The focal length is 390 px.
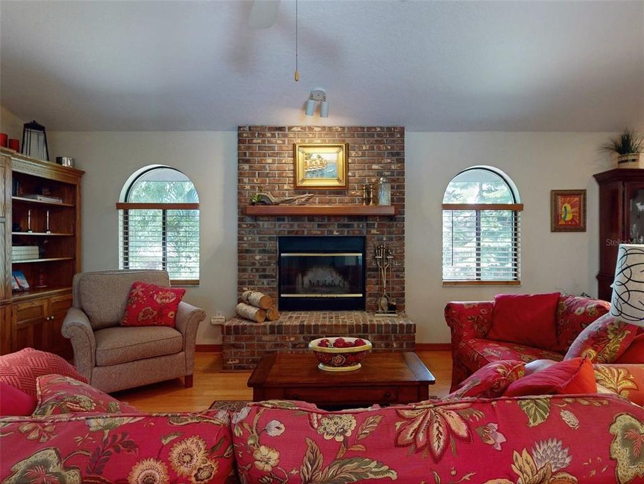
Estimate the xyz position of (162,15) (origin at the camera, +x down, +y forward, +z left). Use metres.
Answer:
(-1.73, 2.95, 1.21)

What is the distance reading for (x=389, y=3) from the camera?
2857 millimetres

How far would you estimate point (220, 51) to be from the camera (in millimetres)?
3268

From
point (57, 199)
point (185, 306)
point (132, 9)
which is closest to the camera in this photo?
point (132, 9)

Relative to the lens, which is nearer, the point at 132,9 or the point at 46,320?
the point at 132,9

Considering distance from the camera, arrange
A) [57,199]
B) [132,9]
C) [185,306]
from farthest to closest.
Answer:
[57,199], [185,306], [132,9]

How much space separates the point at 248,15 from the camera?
2.98 metres

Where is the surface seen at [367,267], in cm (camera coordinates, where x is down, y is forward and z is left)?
(29, 435, -51)

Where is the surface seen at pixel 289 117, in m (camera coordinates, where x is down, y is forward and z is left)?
(-1.34, 4.16, 0.35)

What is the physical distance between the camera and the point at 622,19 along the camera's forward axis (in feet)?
9.89

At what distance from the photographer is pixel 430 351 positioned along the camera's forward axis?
435 cm

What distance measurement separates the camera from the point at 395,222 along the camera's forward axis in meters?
4.34

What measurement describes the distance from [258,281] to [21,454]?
361 centimetres

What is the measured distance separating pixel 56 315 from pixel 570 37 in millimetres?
5319

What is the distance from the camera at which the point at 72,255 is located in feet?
14.3

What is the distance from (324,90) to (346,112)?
0.41 m

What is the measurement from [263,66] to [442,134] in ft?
7.09

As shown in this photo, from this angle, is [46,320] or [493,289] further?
[493,289]

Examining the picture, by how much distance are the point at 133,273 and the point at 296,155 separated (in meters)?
2.06

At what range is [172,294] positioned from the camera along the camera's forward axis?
3504mm

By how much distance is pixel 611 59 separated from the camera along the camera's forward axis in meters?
3.37

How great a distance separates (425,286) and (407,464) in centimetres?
386
